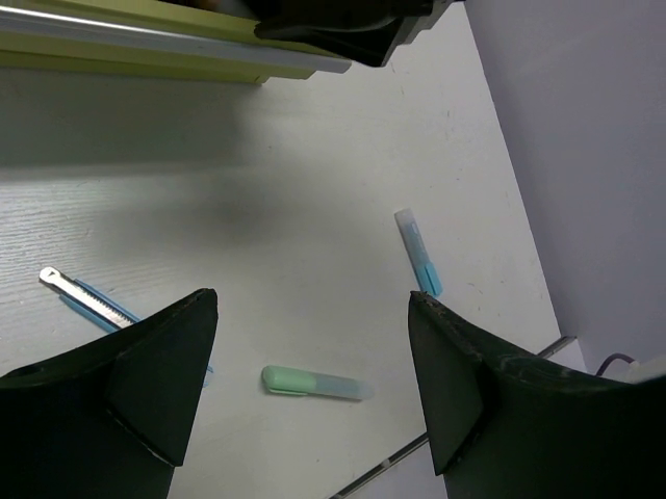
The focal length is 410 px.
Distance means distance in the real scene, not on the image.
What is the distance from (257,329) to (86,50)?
0.24m

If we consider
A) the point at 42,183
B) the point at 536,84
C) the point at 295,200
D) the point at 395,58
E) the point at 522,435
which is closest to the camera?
the point at 522,435

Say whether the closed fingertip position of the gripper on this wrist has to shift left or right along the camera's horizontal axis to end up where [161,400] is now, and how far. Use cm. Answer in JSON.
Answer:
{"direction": "left", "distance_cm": 3.6}

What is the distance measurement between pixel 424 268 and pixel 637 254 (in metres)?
0.42

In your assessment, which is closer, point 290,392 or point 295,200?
point 290,392

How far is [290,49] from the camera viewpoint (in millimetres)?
271

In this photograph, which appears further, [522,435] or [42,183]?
[42,183]

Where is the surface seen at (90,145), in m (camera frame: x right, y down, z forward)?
(-0.181, -0.083, 0.311)

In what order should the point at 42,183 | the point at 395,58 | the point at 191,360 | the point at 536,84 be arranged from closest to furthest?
the point at 191,360 → the point at 42,183 → the point at 395,58 → the point at 536,84

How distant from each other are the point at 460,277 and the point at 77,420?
55.6 cm

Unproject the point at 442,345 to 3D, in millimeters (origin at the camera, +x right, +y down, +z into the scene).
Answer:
(30, 24, 105)

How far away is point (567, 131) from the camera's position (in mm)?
707

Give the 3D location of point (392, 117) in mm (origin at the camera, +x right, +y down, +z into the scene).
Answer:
(92, -184, 553)

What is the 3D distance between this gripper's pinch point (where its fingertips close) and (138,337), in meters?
0.07

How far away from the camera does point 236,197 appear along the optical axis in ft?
1.25

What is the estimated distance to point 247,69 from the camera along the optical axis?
0.32 meters

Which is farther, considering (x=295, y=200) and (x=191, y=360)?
(x=295, y=200)

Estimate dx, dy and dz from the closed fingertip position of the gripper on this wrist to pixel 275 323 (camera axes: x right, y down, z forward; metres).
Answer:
(-0.041, 0.048, 0.229)

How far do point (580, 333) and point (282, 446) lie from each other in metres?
0.64

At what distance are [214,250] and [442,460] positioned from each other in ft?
0.94

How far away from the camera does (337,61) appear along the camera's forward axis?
0.30 m

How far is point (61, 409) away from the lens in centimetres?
6.4

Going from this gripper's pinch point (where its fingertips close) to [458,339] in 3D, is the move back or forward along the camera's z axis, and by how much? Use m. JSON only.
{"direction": "back", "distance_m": 0.054}

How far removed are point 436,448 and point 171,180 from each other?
307mm

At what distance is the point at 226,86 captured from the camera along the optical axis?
0.40m

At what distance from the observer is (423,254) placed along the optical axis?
0.51m

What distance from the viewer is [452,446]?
97 mm
